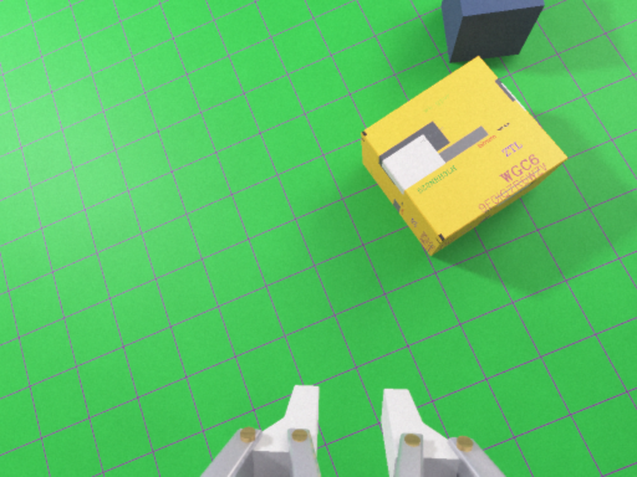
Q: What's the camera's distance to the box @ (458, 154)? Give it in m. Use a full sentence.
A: From the viewpoint of this photo, the box @ (458, 154) is 0.309 m away.
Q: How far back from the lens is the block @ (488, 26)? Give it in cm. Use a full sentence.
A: The block @ (488, 26) has a depth from the camera of 34.7 cm.
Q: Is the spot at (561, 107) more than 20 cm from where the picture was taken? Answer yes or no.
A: Yes.
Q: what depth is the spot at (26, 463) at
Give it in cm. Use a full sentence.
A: The spot at (26, 463) appears at a camera distance of 36.2 cm.
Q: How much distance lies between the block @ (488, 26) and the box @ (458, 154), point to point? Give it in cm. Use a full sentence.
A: The block @ (488, 26) and the box @ (458, 154) sit about 12.0 cm from each other.
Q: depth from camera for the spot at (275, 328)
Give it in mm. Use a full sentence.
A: The spot at (275, 328) sits 361 mm from the camera.
